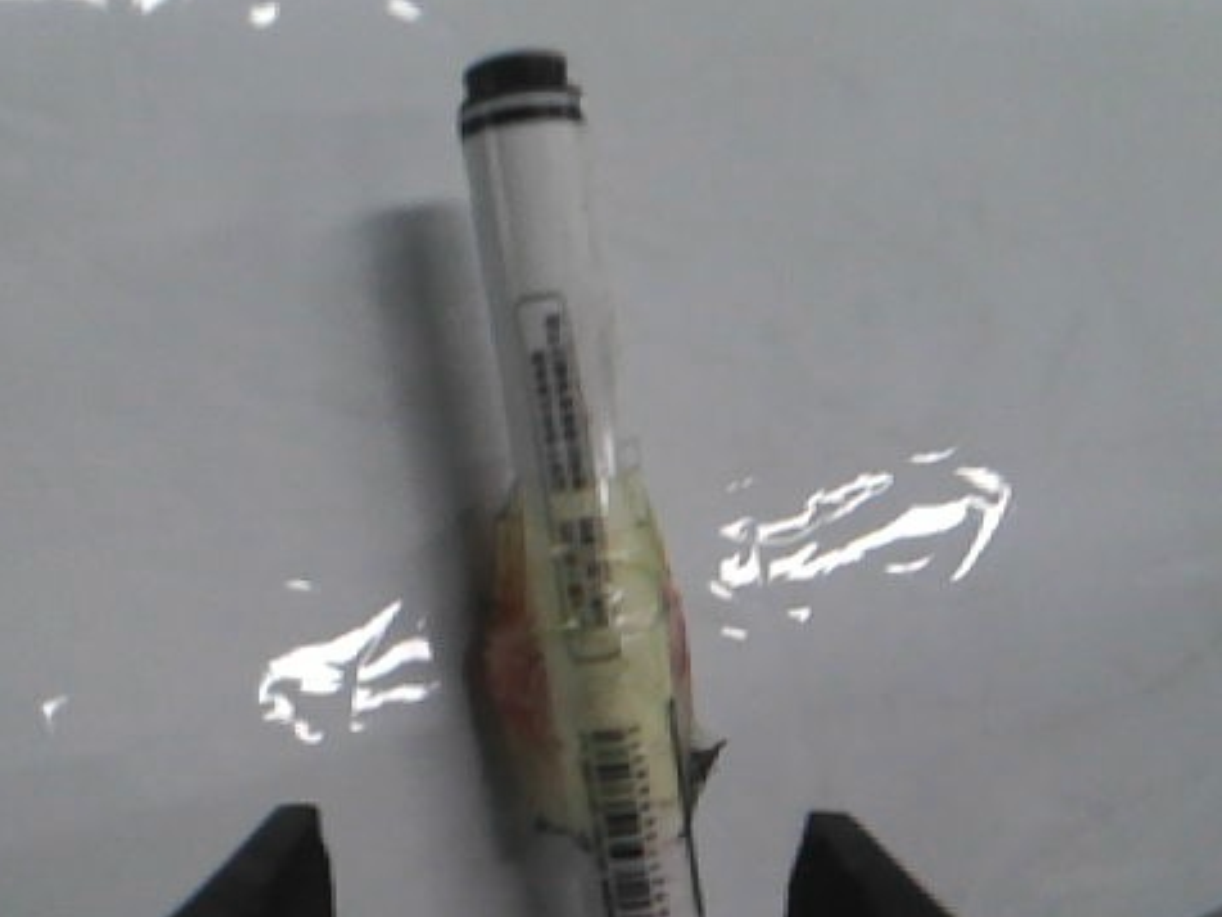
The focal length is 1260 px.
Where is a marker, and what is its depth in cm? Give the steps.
Pixel: (586, 643)
Opposite edges: (489, 629), (672, 592)
Span in pixels = √((672 − 489)² + (629 − 592)²) = 187 px
Actual span ≈ 2.5 cm
Distance = focal length × actual span ÷ span in pixels = 1260 × 2.5 ÷ 187 = 16.8 cm
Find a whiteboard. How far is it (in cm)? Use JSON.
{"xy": [1005, 276], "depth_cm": 22.0}
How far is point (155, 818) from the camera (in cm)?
15.6
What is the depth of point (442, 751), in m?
0.172
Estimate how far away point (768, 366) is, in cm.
19.8
